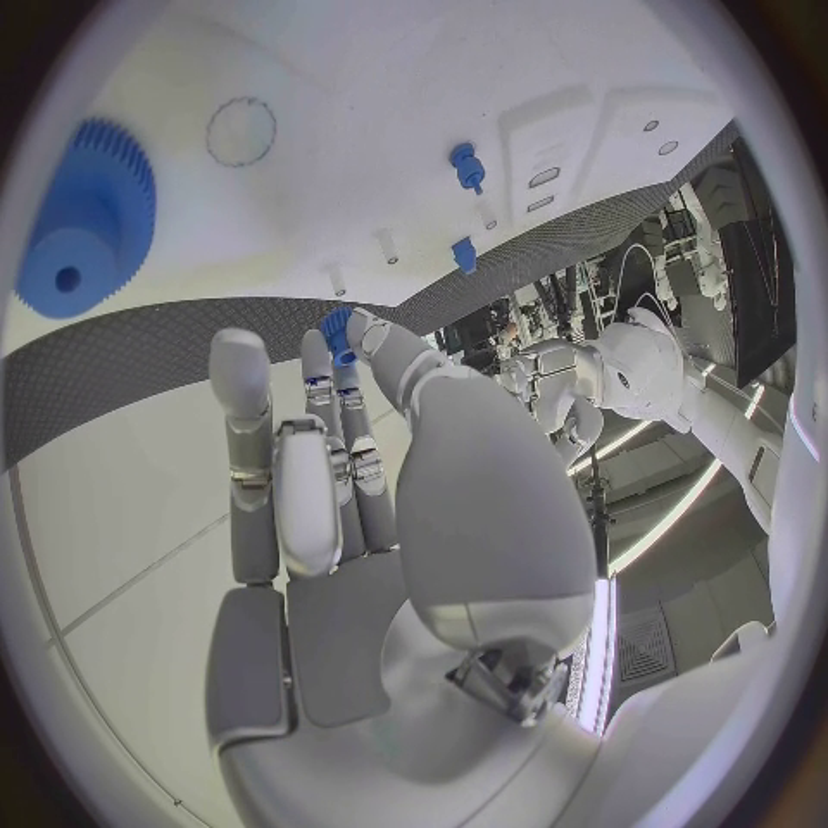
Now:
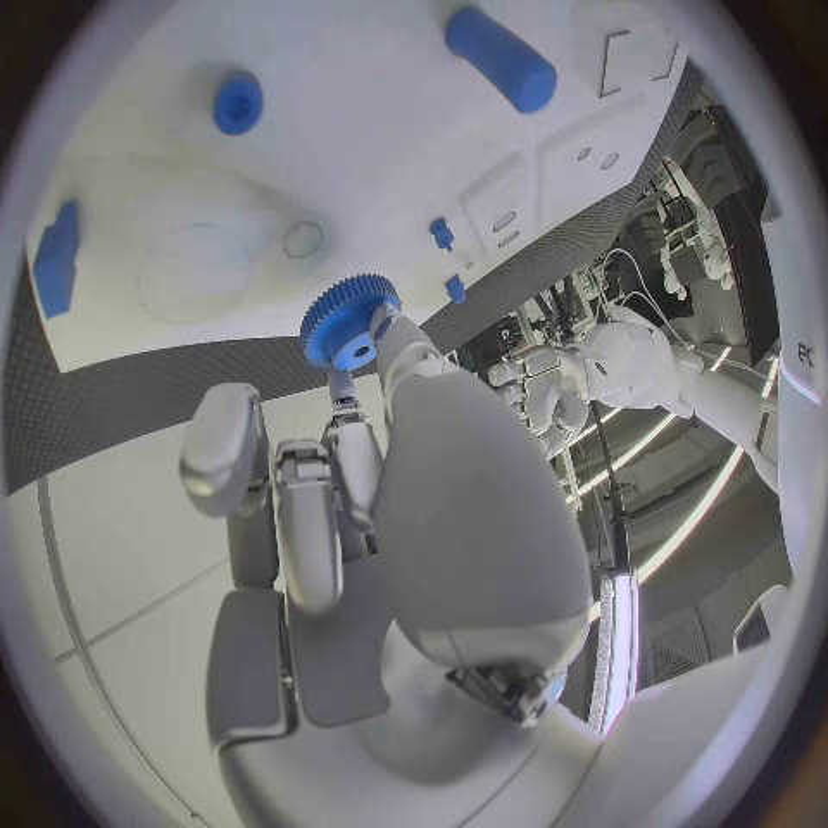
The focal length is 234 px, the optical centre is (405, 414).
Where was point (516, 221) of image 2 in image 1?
[556, 182]
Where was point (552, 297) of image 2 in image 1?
[551, 284]
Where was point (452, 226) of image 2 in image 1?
[484, 159]
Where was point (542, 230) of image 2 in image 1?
[575, 204]
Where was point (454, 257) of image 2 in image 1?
[473, 210]
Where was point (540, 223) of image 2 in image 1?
[577, 194]
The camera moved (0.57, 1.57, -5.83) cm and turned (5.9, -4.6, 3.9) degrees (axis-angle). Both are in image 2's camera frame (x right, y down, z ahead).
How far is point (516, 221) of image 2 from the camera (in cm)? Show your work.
In image 1: (556, 182)
Lens distortion: too large to triangulate
Estimated depth ≈ 18.5 cm
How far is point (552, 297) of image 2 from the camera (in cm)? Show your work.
In image 1: (551, 284)
Lens distortion: too large to triangulate
Estimated depth ≈ 68.0 cm
